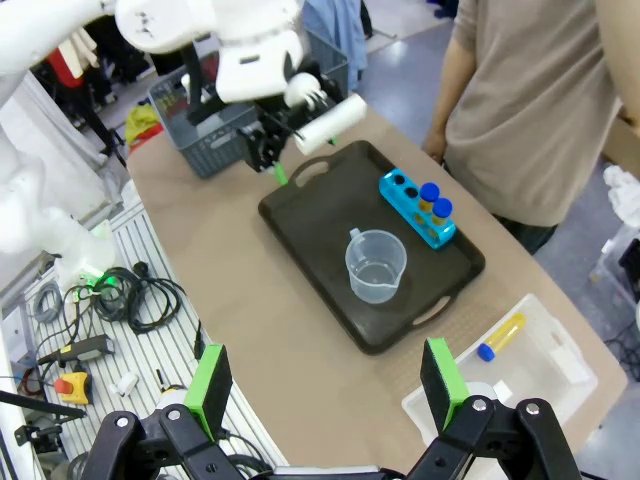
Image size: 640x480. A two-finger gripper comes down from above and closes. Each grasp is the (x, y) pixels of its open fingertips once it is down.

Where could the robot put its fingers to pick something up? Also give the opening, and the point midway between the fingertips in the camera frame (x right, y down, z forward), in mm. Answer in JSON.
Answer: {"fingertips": [[346, 285], [400, 290]], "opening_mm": 87, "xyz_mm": [84, 65, 570]}

